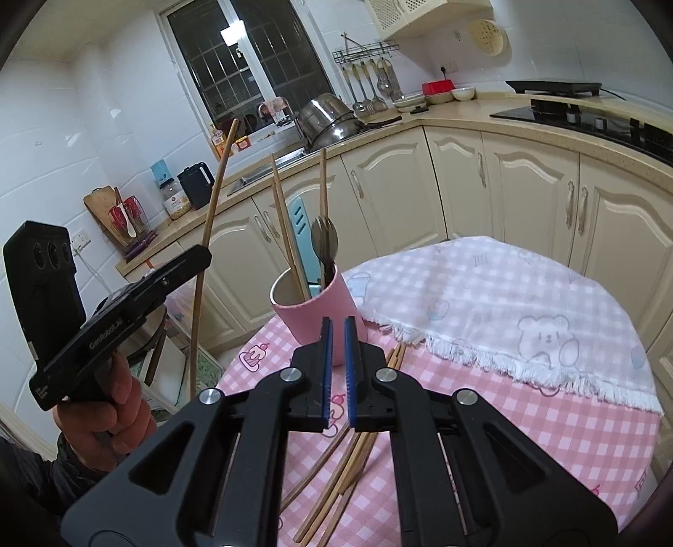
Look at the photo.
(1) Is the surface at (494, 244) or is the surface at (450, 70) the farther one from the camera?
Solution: The surface at (450, 70).
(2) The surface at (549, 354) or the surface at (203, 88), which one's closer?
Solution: The surface at (549, 354).
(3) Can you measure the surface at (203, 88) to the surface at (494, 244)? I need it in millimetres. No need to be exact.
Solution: 1818 millimeters.
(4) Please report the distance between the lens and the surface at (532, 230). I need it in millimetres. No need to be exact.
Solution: 697 millimeters.
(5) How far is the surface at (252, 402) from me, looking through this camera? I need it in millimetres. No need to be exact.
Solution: 63 millimeters.
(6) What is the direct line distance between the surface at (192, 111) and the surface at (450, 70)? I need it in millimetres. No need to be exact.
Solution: 1677 millimeters.
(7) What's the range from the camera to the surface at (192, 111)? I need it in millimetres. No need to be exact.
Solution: 1232 millimeters.
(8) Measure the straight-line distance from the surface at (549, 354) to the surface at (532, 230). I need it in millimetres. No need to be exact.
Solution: 699 millimeters.
